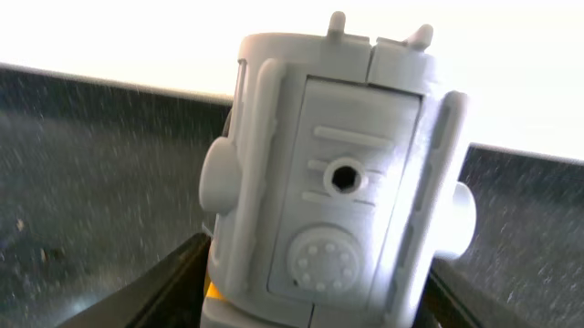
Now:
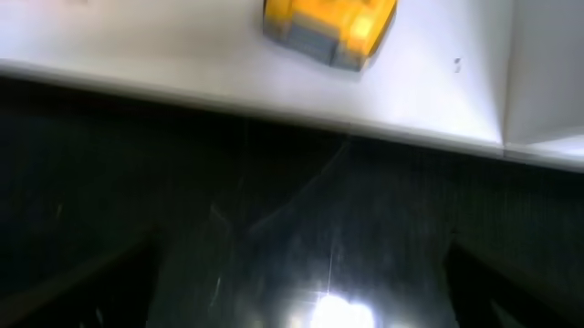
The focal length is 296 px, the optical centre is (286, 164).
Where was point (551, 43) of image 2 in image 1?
out of view
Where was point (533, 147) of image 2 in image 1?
out of view
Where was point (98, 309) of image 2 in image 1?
on the gripper
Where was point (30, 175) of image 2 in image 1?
out of view
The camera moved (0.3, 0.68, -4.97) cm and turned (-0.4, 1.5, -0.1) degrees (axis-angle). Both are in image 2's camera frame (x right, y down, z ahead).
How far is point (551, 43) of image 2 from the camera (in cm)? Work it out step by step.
Match in image 1: out of view, so can't triangulate
Depth ≈ 14.8 cm
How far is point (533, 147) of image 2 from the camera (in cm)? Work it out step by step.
Match in image 1: out of view, so can't triangulate
Depth ≈ 16.5 cm
